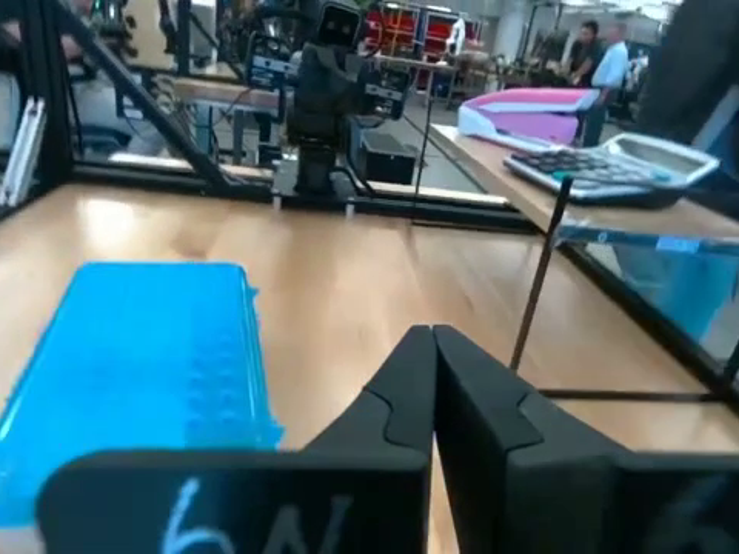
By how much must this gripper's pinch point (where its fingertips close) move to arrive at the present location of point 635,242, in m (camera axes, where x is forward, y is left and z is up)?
(0.257, -0.186, 0.045)

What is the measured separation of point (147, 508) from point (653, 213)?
1.512 ft

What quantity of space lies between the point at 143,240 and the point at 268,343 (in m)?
0.25

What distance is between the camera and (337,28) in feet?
1.85

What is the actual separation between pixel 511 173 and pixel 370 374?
0.24 metres

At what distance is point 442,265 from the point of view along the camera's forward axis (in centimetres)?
63.3

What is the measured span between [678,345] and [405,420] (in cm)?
53.2

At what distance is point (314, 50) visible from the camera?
53.8 centimetres

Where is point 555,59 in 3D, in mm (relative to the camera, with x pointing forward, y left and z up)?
(3635, -1375, 1613)

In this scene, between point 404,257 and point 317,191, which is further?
point 317,191

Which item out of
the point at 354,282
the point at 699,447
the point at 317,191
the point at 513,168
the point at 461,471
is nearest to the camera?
the point at 461,471

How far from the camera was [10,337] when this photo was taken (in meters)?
0.37

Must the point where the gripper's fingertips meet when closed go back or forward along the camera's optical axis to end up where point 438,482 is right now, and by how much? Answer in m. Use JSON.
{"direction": "forward", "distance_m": 0.199}

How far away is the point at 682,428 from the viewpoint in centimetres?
39.5

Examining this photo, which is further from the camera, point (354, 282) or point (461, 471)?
point (354, 282)

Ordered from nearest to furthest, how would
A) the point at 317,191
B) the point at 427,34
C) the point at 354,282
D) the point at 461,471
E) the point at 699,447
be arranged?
the point at 461,471 < the point at 699,447 < the point at 354,282 < the point at 317,191 < the point at 427,34

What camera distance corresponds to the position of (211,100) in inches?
83.10

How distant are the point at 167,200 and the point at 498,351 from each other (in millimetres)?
500

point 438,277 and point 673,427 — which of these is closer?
point 673,427

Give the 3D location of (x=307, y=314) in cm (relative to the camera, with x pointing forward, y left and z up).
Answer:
(46.9, 5.9, -3.6)

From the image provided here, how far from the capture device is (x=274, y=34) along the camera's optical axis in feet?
1.83

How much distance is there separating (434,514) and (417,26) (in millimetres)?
4060

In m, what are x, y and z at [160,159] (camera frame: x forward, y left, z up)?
(0.835, 0.350, 0.198)

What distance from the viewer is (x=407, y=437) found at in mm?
62

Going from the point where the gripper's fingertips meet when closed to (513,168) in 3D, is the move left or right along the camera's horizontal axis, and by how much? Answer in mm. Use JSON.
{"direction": "right", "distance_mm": 124}

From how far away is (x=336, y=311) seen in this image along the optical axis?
0.48m

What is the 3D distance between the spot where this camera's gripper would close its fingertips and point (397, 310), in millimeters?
398
